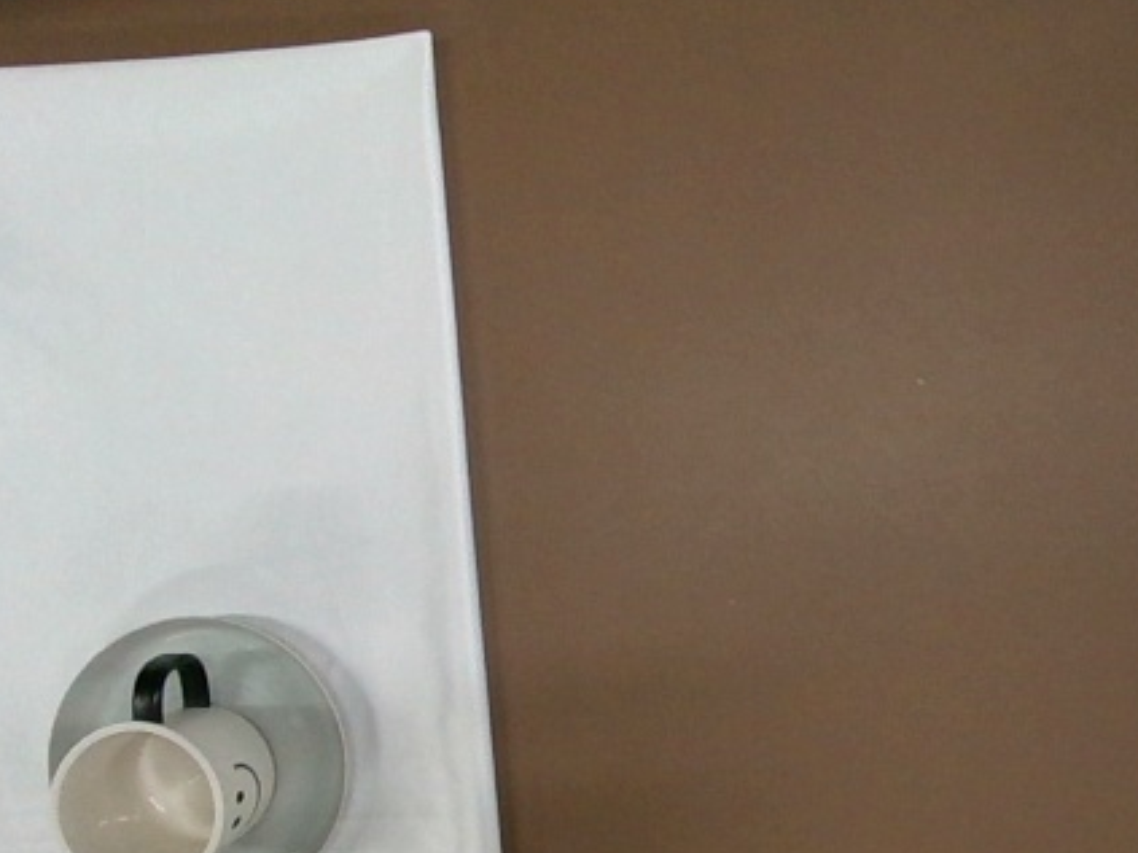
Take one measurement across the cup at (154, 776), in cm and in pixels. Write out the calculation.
Physical size ≈ 9.3 cm
Edge pixels: (105, 727), (225, 847)
Size in the image = √((225 − 105)² + (847 − 727)²) = 170 px
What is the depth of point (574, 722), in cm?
65.5
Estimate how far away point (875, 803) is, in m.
0.657
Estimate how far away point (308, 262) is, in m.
0.644
